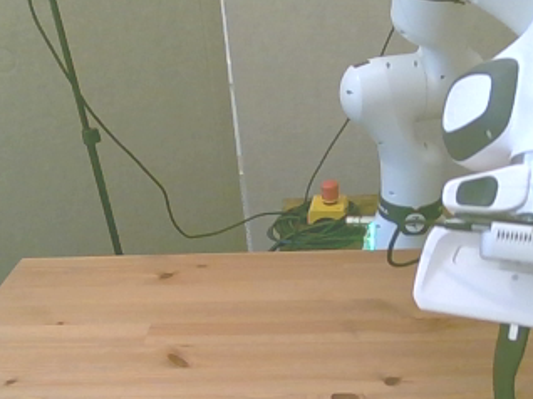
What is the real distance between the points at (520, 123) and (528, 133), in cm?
1.7
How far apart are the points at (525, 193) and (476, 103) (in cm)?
9.8
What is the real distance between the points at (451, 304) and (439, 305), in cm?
1.0
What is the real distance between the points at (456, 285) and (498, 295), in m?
0.033
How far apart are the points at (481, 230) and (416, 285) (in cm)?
6.7
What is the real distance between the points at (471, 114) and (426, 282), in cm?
13.9
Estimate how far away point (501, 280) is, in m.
0.500
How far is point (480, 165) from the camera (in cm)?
56.3
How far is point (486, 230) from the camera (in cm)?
49.8
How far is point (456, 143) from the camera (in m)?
0.554
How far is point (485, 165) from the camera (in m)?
0.562
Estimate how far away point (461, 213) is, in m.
0.506
